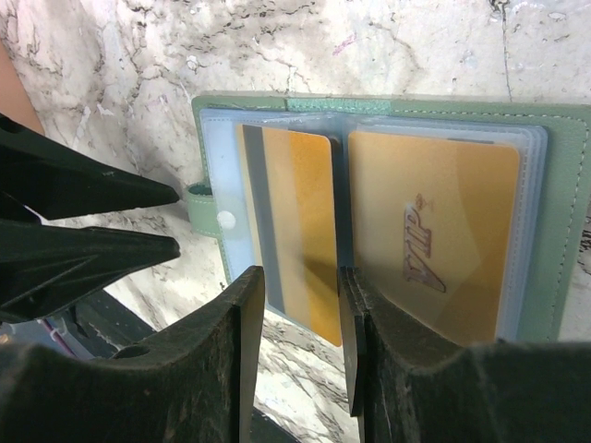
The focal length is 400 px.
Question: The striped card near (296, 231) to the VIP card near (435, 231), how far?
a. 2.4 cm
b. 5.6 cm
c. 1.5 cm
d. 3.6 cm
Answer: b

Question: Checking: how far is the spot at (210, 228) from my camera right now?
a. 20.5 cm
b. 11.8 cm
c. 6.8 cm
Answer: a

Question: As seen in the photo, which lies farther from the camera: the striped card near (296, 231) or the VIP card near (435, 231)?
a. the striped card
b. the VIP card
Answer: a

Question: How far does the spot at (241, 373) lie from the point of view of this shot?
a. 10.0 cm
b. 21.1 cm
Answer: a

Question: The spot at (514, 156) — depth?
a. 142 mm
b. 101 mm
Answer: b

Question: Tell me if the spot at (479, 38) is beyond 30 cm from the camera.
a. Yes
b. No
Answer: b

